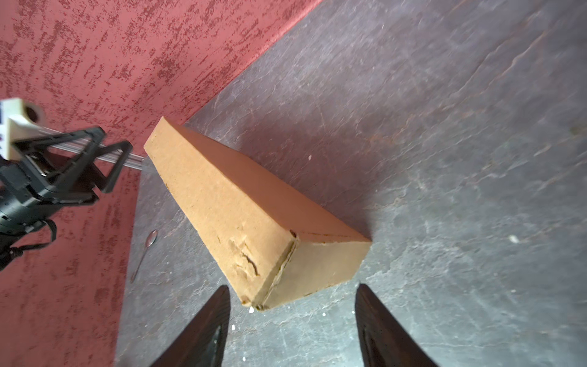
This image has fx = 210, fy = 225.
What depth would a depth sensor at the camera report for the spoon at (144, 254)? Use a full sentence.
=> Seen from the camera, the spoon at (144, 254) lies at a depth of 0.575 metres.
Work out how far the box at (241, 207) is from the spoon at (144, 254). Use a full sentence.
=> The distance from the box at (241, 207) to the spoon at (144, 254) is 0.591 metres.
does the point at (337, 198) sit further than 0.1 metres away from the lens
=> yes
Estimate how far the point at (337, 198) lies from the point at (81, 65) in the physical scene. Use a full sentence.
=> distance from the point at (81, 65) to the point at (337, 198) is roughly 0.615 metres
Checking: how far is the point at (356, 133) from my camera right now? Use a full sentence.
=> The distance between the lens and the point at (356, 133) is 0.289 metres.
